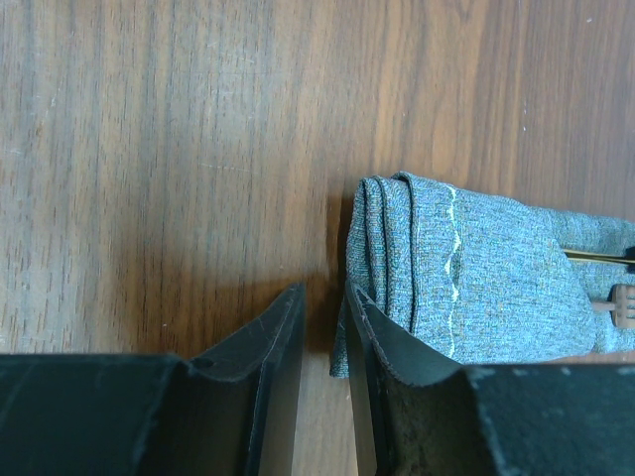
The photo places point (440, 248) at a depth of 150 millimetres.
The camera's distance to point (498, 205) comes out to 174 millimetres.
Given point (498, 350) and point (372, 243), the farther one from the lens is point (498, 350).
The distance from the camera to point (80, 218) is 117 millimetres.
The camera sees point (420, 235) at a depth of 145 millimetres.
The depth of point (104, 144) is 120 millimetres.
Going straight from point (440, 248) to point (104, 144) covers 121 millimetres.
